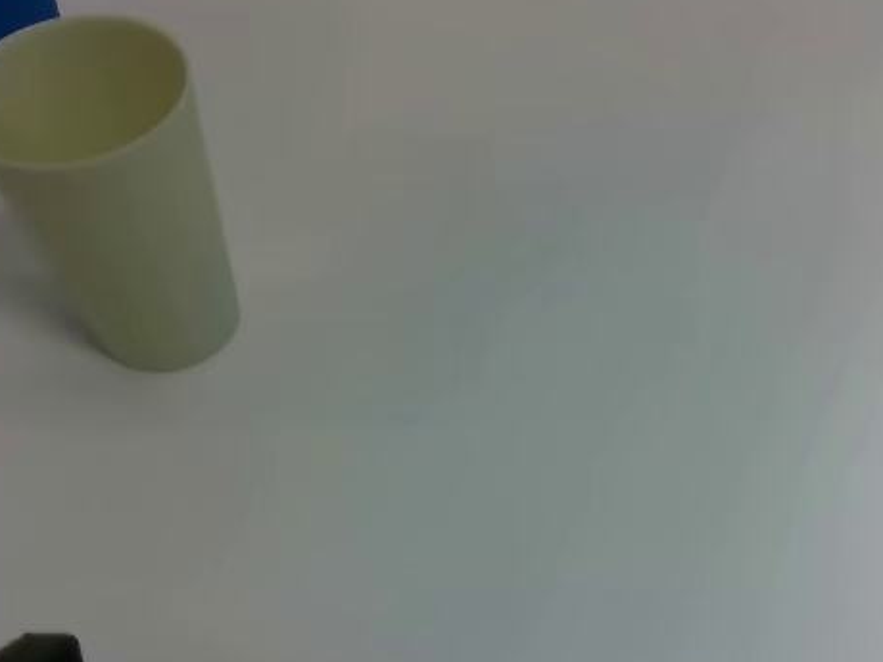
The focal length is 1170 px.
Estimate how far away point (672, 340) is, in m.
0.480
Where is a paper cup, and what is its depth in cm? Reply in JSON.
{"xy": [139, 235], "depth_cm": 38.8}
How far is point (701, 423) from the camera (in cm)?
45.4
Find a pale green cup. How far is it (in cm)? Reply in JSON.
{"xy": [106, 194], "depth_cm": 36.4}
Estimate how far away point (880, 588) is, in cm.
41.2
